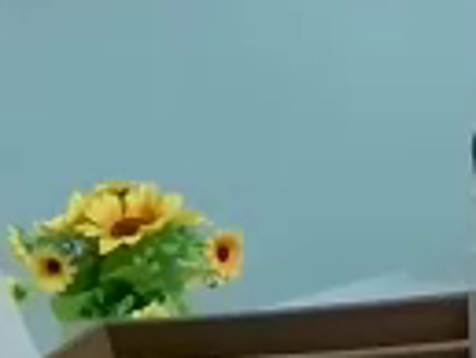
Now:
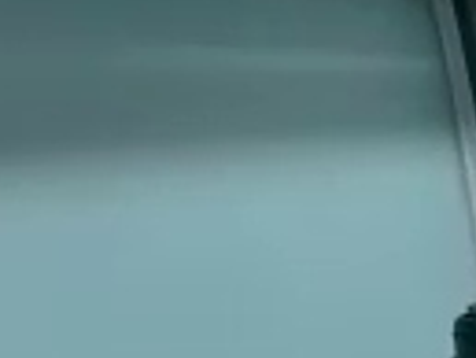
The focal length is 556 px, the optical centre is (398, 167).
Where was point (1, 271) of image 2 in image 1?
[28, 48]
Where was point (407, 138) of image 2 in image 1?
out of view
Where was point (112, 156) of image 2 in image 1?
out of view
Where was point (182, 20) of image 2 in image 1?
out of view
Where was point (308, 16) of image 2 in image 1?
out of view
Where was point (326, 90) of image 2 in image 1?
out of view
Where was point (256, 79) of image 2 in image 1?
out of view
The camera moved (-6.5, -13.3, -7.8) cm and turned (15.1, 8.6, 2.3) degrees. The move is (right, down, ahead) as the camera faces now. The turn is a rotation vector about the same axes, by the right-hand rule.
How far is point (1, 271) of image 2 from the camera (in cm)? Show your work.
Match in image 1: (28, 48)
Lens distortion: too large to triangulate
Estimated depth ~ 78.6 cm
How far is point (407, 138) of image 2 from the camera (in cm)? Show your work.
Match in image 1: out of view, so can't triangulate
Estimated depth ~ 132.4 cm
